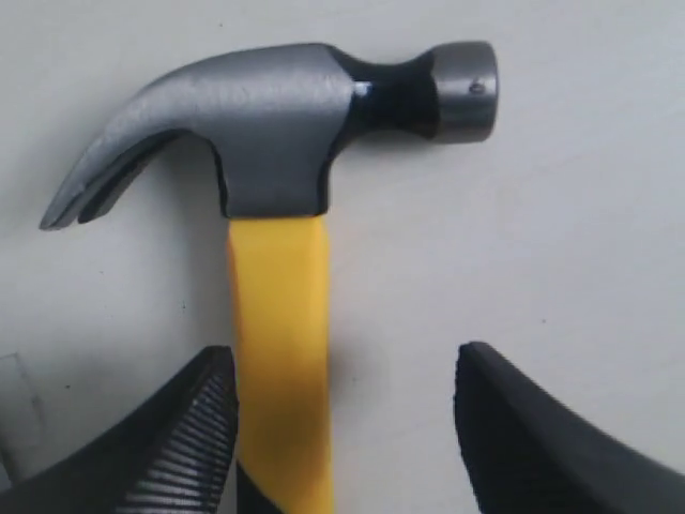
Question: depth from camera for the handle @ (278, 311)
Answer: 12.9 cm

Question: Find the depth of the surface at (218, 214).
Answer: 15.1 cm

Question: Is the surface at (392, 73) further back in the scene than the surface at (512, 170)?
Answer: no

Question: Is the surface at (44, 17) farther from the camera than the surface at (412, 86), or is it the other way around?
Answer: the surface at (44, 17)

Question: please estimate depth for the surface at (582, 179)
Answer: 14.2 cm

